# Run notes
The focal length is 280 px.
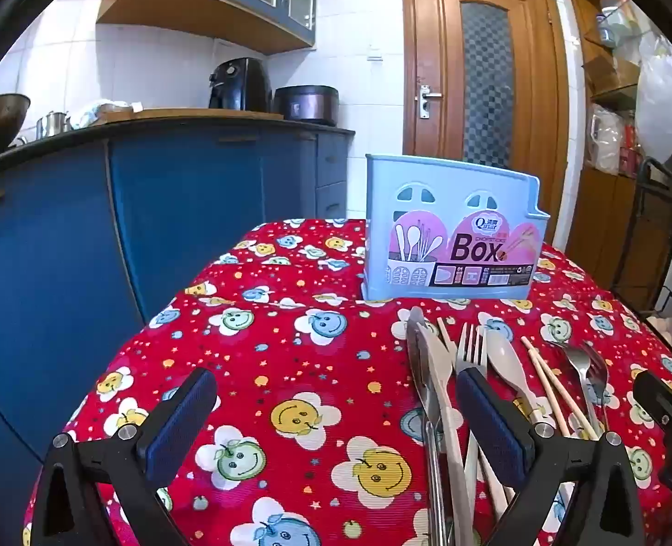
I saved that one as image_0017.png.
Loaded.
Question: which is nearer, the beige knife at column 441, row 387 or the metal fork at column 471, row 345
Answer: beige knife

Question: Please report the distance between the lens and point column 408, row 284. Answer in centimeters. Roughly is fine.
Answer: 25

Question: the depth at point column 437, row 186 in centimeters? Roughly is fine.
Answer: 21

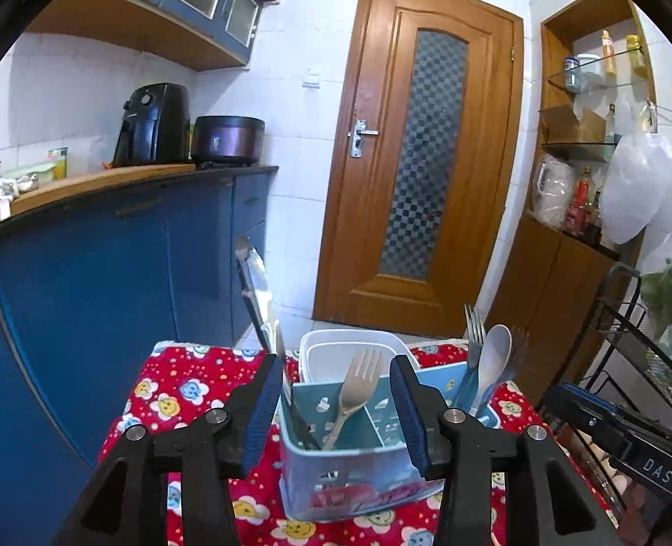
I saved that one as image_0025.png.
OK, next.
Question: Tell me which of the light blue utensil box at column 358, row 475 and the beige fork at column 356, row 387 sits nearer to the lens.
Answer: light blue utensil box

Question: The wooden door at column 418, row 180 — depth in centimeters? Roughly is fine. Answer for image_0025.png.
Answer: 124

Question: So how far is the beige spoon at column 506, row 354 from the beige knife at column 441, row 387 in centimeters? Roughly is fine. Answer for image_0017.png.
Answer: 7

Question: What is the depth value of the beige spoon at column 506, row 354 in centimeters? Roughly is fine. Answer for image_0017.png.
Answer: 18

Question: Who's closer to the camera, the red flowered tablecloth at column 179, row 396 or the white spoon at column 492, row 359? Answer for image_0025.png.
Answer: white spoon

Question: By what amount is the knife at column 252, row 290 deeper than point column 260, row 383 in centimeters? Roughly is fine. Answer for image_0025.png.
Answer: 10

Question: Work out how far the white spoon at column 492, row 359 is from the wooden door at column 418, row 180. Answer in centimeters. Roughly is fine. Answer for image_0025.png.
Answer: 116

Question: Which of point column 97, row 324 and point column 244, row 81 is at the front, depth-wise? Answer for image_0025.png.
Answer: point column 97, row 324

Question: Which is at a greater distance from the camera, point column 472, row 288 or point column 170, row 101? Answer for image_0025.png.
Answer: point column 472, row 288

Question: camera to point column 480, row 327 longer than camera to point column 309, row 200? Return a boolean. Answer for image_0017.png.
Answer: False

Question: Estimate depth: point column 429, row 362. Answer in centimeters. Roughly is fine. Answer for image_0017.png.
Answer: 17

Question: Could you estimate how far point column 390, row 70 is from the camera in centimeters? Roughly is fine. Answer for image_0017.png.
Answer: 116

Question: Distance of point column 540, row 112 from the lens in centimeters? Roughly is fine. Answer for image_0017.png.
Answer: 96

